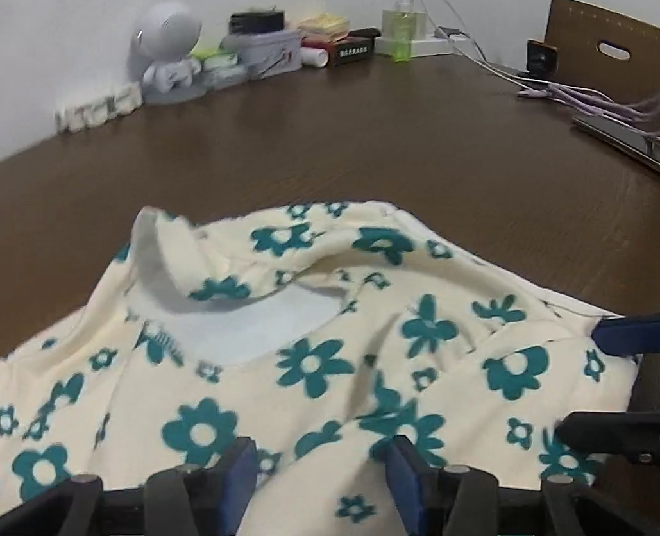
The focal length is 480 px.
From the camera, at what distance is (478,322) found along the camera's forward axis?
0.667ft

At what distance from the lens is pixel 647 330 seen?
18.3 centimetres

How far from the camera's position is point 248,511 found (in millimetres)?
139

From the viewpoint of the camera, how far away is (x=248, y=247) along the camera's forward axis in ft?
0.775

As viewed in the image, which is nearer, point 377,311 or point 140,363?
point 140,363

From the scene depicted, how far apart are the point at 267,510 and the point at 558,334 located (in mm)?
144

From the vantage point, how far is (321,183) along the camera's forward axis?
35.4 cm

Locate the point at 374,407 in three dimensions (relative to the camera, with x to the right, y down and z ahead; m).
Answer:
(0.017, 0.051, 0.170)

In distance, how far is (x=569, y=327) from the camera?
20.7cm

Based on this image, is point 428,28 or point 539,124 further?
point 428,28

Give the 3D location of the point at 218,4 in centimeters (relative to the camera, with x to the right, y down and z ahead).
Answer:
(-16.0, -39.7, 61.8)

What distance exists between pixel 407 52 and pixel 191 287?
2.320 ft

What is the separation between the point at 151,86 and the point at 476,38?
1.018 m

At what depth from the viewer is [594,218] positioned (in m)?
0.336

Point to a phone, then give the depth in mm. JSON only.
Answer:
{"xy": [637, 149], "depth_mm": 466}

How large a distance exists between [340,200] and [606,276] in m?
0.187

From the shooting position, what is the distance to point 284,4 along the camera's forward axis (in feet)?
2.318

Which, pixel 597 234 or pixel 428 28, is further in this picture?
pixel 428 28
